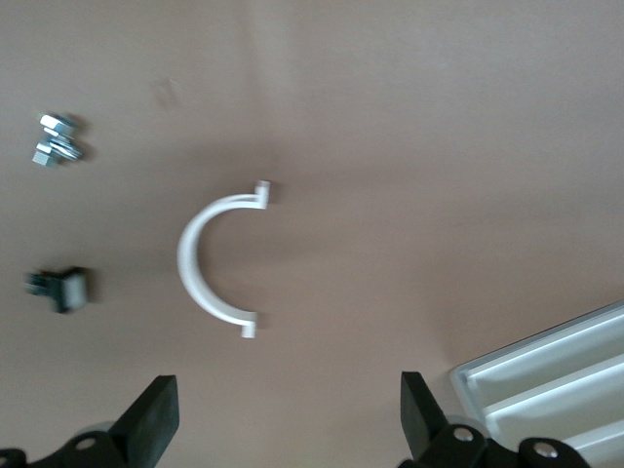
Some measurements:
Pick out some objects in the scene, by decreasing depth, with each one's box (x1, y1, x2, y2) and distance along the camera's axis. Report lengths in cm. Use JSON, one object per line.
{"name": "white curved plastic part", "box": [177, 180, 270, 338], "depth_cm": 45.6}
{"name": "white plastic tray", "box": [451, 301, 624, 468], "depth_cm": 42.3}
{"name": "silver metal fitting", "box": [32, 115, 83, 168], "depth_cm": 40.4}

